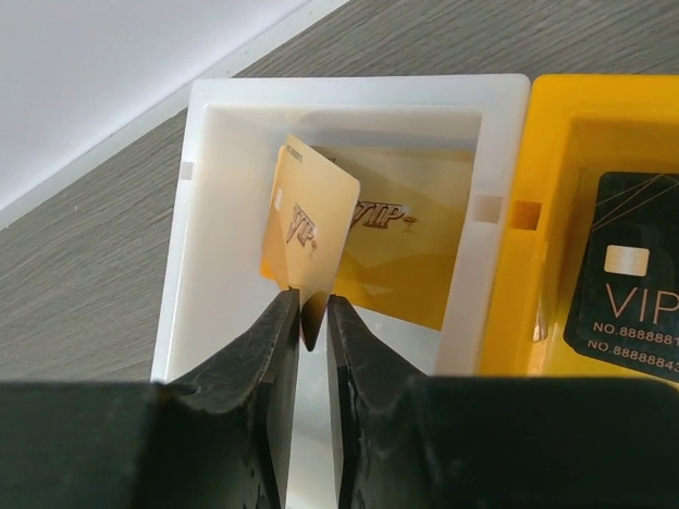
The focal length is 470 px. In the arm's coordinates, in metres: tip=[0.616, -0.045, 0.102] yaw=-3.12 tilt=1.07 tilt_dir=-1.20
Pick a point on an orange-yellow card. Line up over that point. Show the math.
Orange-yellow card: pixel (313, 193)
Going straight down, the gripper lands at: (308, 302)
Offset right in the picture ≈ 0.003 m
Offset up in the picture ≈ 0.034 m
Picture right, in the arm's axes = (cos(yaw), sin(yaw)) = (cos(-3.12), sin(-3.12)) = (-1.000, -0.022)
Picture up, in the arm's axes = (-sin(yaw), cos(yaw)) = (0.022, -1.000)
Move = offset right × picture right + offset up × picture up = 0.003 × (-1.000, -0.022) + 0.034 × (0.022, -1.000) = (-0.002, -0.034) m
New position = tip + move = (0.616, -0.045) + (-0.002, -0.034) = (0.614, -0.079) m
Distance to move = √((-0.002)² + (-0.034)²) = 0.034 m
Lined up to begin with (within 0.02 m)? 0.034 ≥ 0.02, so no
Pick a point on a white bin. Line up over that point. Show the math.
White bin: pixel (439, 111)
Going straight down, the gripper lands at: (308, 302)
Offset right in the picture ≈ 0.044 m
Offset up in the picture ≈ 0.052 m
Picture right, in the arm's axes = (cos(yaw), sin(yaw)) = (cos(-3.12), sin(-3.12)) = (-1.000, -0.022)
Picture up, in the arm's axes = (-sin(yaw), cos(yaw)) = (0.022, -1.000)
Move = offset right × picture right + offset up × picture up = 0.044 × (-1.000, -0.022) + 0.052 × (0.022, -1.000) = (-0.043, -0.053) m
New position = tip + move = (0.616, -0.045) + (-0.043, -0.053) = (0.573, -0.098) m
Distance to move = √((-0.043)² + (-0.053)²) = 0.068 m
Lined up to begin with (within 0.02 m)? 0.068 ≥ 0.02, so no
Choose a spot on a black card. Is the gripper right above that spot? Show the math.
Black card: pixel (673, 315)
Going straight down, the gripper lands at: (308, 302)
Offset right in the picture ≈ 0.098 m
Offset up in the picture ≈ -0.004 m
Picture right, in the arm's axes = (cos(yaw), sin(yaw)) = (cos(-3.12), sin(-3.12)) = (-1.000, -0.022)
Picture up, in the arm's axes = (-sin(yaw), cos(yaw)) = (0.022, -1.000)
Move = offset right × picture right + offset up × picture up = 0.098 × (-1.000, -0.022) + (-0.004) × (0.022, -1.000) = (-0.098, 0.002) m
New position = tip + move = (0.616, -0.045) + (-0.098, 0.002) = (0.518, -0.043) m
Distance to move = √((-0.098)² + 0.002²) = 0.098 m
Lined up (within 0.02 m)? 0.098 ≥ 0.02, so no
